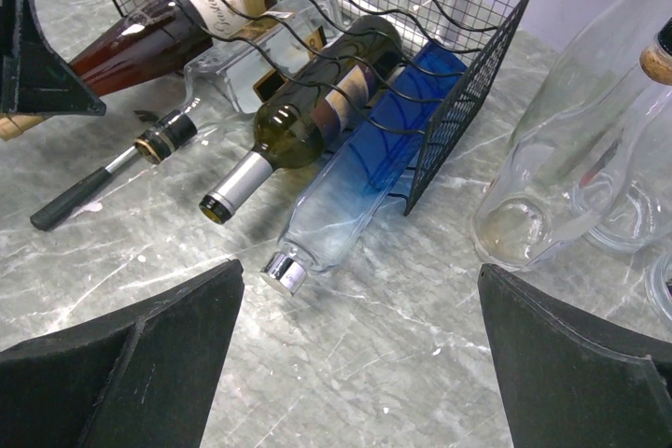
If a reach ended at the black handle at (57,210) instead of the wine bottle at (301,119), which way must the arm go to fix it, left or right?
right
If this shot were printed on clear film and looked at from the back, would the black handle appear on the right or left of the wine bottle at (301,119)?
right
If a horizontal line sweeps down the photo from its top edge, which would it touch first, the wine bottle at (301,119) or the black handle?
the wine bottle
